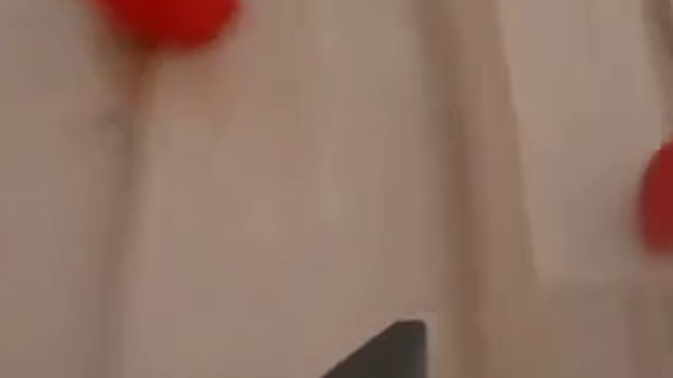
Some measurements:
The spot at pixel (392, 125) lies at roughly 8.4 in from the camera.
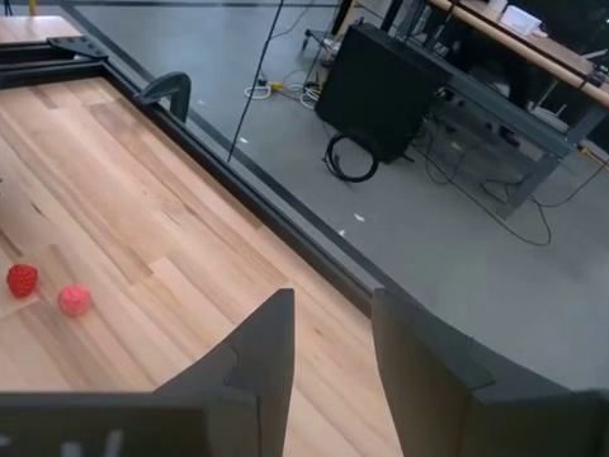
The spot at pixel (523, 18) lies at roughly 95.3 in from the camera.
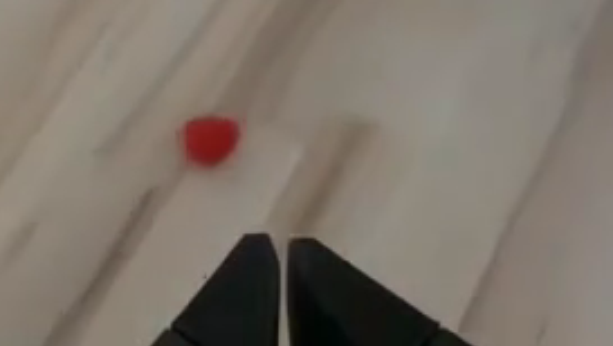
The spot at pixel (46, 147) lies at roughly 12.8 in from the camera.
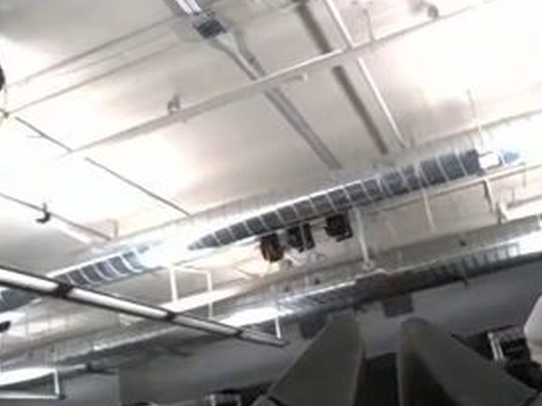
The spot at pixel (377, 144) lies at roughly 157.7 in from the camera.
